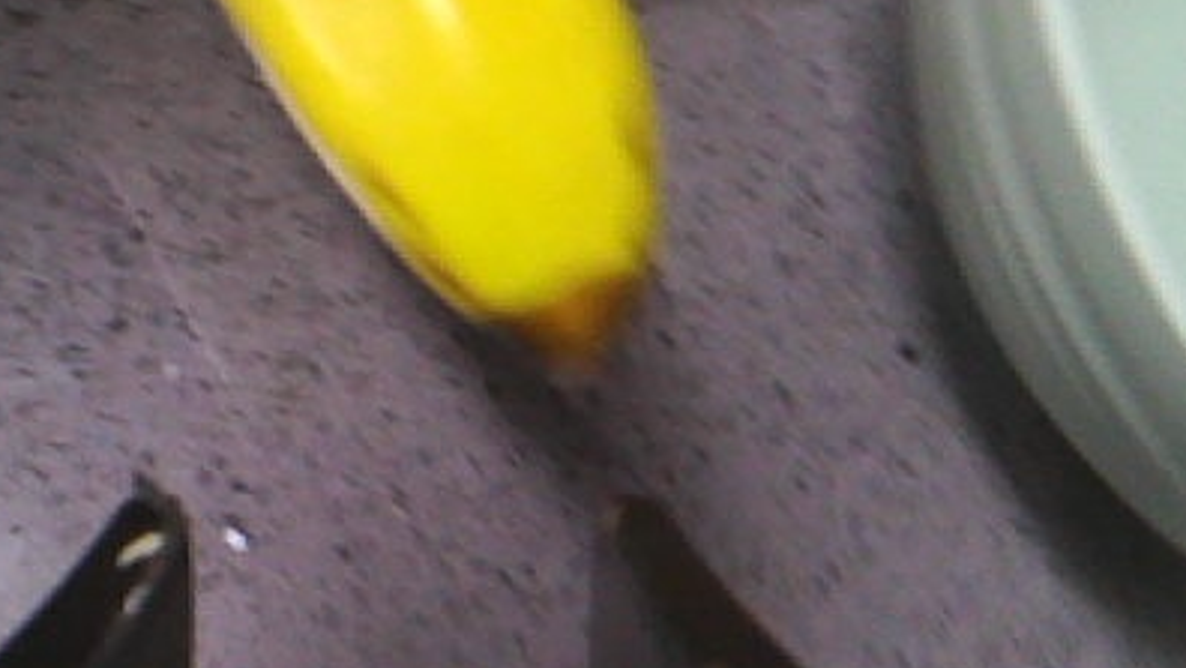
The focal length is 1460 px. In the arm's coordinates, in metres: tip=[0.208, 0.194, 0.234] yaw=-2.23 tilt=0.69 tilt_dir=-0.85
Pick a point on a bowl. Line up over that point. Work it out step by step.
Bowl: pixel (1172, 55)
Going straight down, the gripper lands at: (302, 640)
Error right in the picture ≈ 0.156 m
Error up in the picture ≈ 0.096 m
Picture right, in the arm's axes = (cos(yaw), sin(yaw)) = (cos(-2.23), sin(-2.23)) = (-0.612, -0.790)
Picture up, in the arm's axes = (-sin(yaw), cos(yaw)) = (0.790, -0.612)
Move = error right × picture right + error up × picture up = 0.156 × (-0.612, -0.790) + 0.096 × (0.790, -0.612) = (-0.020, -0.182) m
New position = tip + move = (0.208, 0.194) + (-0.020, -0.182) = (0.188, 0.012) m
Distance to move = √((-0.020)² + (-0.182)²) = 0.183 m
Already lined up (within 0.02 m)? 0.183 ≥ 0.02, so no
